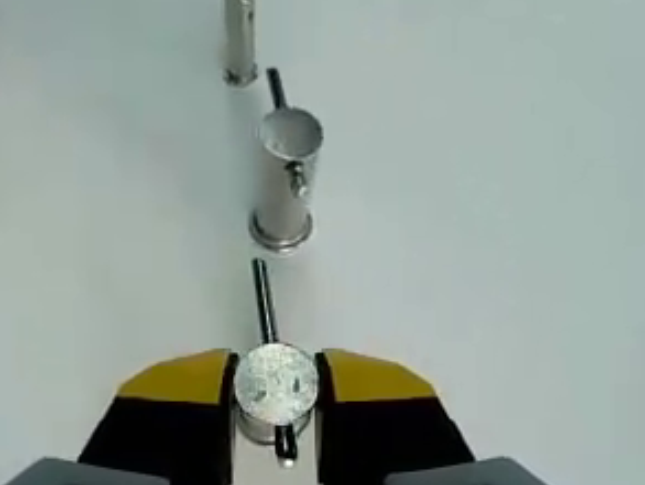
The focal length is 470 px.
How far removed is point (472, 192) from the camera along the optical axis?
212 mm

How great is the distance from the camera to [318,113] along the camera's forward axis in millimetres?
220

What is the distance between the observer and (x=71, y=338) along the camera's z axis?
160 mm

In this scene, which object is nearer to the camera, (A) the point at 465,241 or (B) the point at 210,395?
(B) the point at 210,395

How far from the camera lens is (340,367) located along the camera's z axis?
10.8 cm

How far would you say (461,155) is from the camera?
0.220 meters

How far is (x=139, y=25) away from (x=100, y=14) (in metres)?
0.031

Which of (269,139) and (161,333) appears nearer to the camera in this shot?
(269,139)

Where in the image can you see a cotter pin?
(265, 298)

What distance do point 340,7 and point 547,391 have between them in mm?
237

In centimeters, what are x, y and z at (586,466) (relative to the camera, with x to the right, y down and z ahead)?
(11.7, 10.3, 16.3)

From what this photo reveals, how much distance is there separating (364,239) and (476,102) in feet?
0.350

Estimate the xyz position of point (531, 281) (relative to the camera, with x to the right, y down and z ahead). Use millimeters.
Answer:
(94, 21, 196)

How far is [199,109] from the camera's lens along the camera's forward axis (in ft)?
0.696

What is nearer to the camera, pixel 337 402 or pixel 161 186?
pixel 337 402

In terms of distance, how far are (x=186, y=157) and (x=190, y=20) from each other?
0.097 meters

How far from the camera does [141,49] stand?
22.4 cm

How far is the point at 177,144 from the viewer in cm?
20.2
